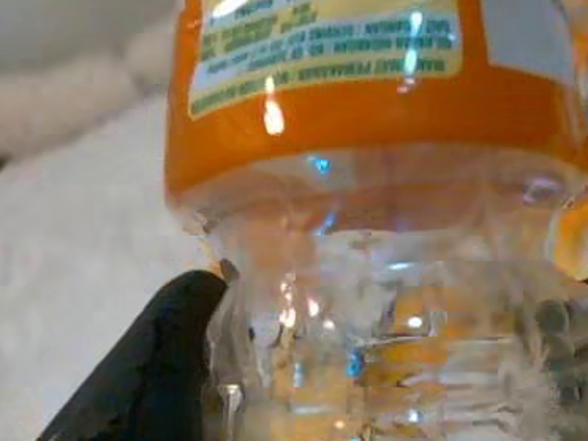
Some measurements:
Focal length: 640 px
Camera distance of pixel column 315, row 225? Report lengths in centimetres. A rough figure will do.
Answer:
About 7 centimetres
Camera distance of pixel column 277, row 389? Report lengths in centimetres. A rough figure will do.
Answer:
About 8 centimetres
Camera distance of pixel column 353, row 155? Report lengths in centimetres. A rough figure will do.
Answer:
About 7 centimetres
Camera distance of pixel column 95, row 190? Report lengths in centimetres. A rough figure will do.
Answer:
About 92 centimetres
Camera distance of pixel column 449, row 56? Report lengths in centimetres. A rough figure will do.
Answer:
About 7 centimetres
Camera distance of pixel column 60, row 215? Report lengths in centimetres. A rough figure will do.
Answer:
About 91 centimetres
